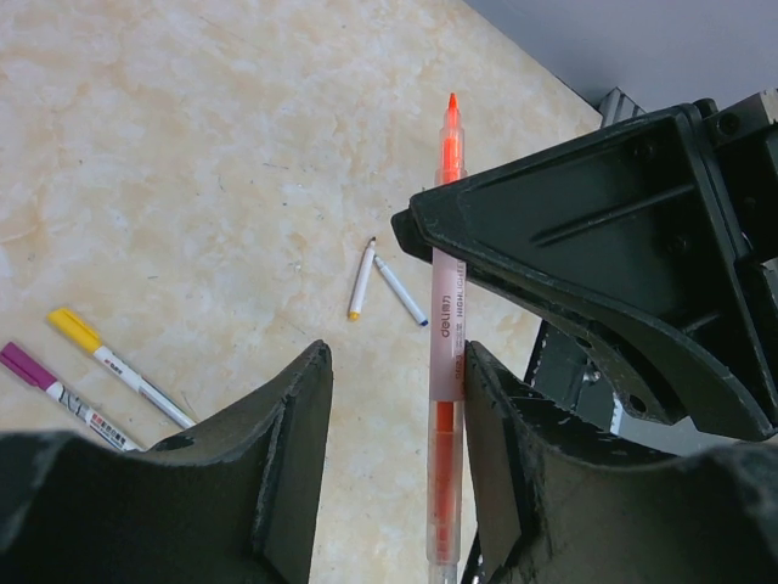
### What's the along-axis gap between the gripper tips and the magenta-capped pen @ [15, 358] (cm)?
8.9 centimeters

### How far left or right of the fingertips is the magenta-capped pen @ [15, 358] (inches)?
left by 10.3 inches

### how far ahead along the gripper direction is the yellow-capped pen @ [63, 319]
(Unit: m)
0.121 meters

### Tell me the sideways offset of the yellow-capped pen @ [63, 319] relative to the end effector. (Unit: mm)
left by 242 millimeters

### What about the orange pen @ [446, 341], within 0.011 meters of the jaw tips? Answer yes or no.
no

